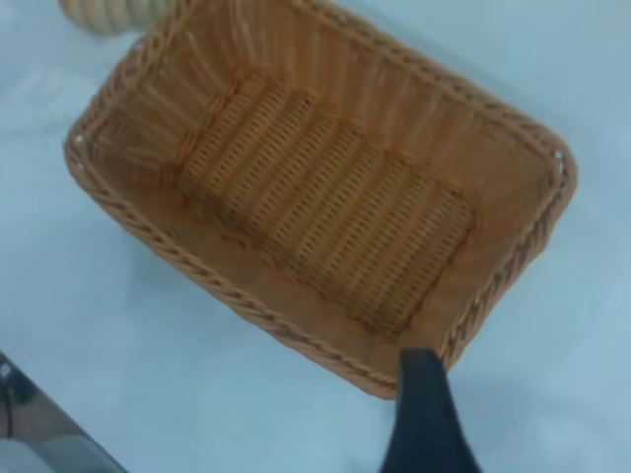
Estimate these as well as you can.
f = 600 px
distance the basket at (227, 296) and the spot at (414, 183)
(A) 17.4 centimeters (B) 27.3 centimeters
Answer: A
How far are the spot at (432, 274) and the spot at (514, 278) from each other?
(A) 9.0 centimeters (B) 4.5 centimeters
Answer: A
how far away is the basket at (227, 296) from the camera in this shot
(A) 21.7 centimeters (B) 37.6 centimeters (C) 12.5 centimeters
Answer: B
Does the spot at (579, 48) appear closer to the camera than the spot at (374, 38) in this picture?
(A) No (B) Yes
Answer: A
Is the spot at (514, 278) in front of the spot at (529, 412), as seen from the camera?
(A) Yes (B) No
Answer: A
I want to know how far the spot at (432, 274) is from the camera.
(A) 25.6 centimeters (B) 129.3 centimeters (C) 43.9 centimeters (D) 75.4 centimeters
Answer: C
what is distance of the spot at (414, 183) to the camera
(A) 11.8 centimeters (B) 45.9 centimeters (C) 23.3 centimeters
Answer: B
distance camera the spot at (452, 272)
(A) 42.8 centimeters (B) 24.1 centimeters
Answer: A
